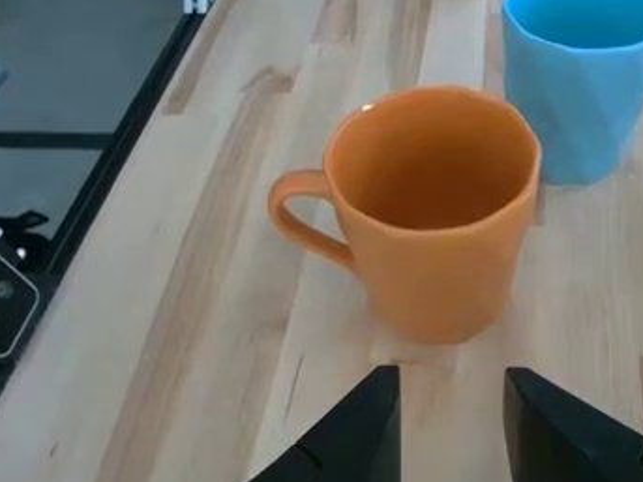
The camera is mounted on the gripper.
Prompt: Is it accurate to tell a viewer of this photo that the orange mug at pixel (426, 180) sits on the left side of the blue mug at pixel (593, 6)?
A: no B: yes
Response: B

Prompt: If the wrist rolled 180 degrees so the camera is upside down, would the blue mug at pixel (593, 6) show up to the left or right of the orange mug at pixel (426, 180)?
A: right B: left
Response: B

